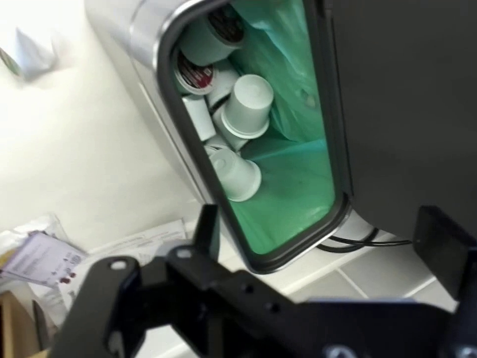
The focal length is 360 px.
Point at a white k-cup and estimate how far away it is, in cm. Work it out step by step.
Location: (237, 170)
Opposite edges: (227, 149), (250, 198)
Apparent span = √((250 − 227)² + (198 − 149)²) = 54 px
Real span ≈ 5.9 cm
Depth = focal length × real span / apparent span = 360 × 5.9 / 54 = 39.3 cm
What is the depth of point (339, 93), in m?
0.260
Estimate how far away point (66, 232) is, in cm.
44.6
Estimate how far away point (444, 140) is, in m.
0.230
